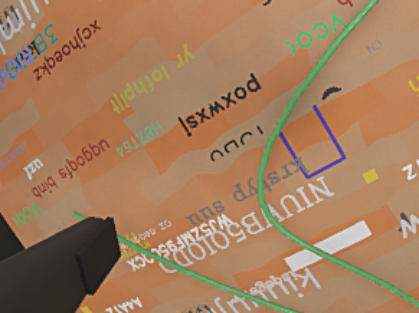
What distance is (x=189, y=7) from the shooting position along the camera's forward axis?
0.203m

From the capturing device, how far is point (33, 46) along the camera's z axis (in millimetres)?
231

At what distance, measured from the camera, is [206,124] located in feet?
0.723

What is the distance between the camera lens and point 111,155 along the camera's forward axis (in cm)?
24.0
